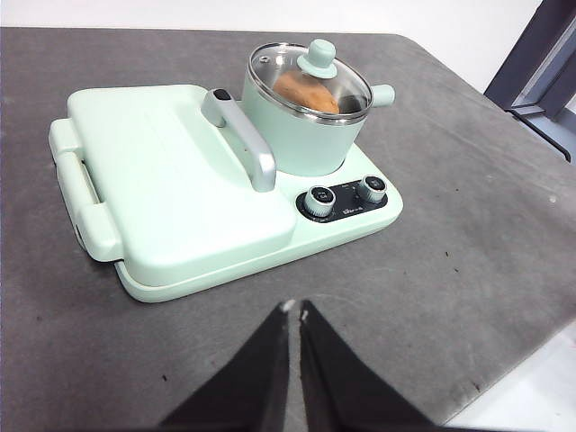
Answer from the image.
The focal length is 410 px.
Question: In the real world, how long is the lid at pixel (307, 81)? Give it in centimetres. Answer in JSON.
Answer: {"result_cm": 15.1}

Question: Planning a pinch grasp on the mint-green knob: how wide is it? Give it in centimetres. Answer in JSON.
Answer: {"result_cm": 4.3}

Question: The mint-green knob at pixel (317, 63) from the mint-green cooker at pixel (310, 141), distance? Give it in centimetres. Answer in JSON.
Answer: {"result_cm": 8.9}

